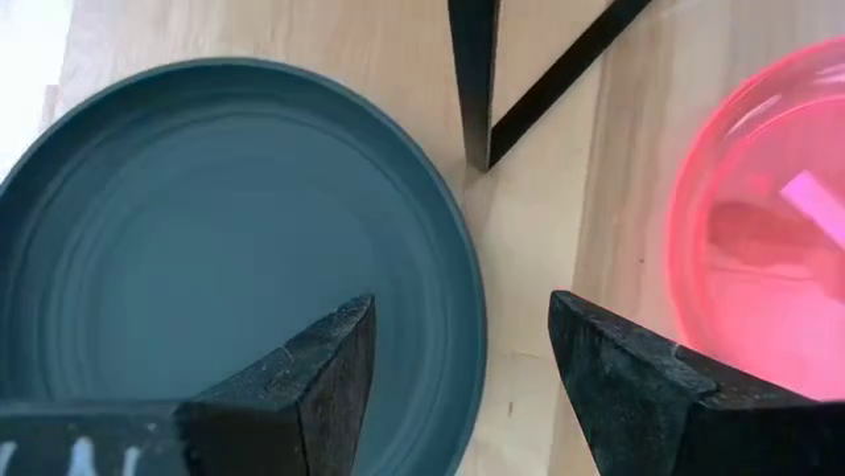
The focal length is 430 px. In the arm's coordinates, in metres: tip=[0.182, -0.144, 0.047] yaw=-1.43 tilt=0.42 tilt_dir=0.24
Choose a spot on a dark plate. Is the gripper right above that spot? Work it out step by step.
Dark plate: at (225, 238)
Going straight down, the gripper lands at: (459, 302)
Error right in the picture ≈ -0.096 m
Error up in the picture ≈ 0.025 m
Picture right, in the arm's axes = (cos(yaw), sin(yaw)) = (cos(-1.43), sin(-1.43)) = (0.140, -0.990)
Picture up, in the arm's axes = (-sin(yaw), cos(yaw)) = (0.990, 0.140)
Move = error right · picture right + error up · picture up = -0.096 · (0.140, -0.990) + 0.025 · (0.990, 0.140) = (0.011, 0.099) m
Target = tip + move = (0.182, -0.144) + (0.011, 0.099) = (0.193, -0.045) m
Length of the move = √(0.011² + 0.099²) = 0.100 m
Lined up (within 0.02 m)? 0.100 ≥ 0.02, so no
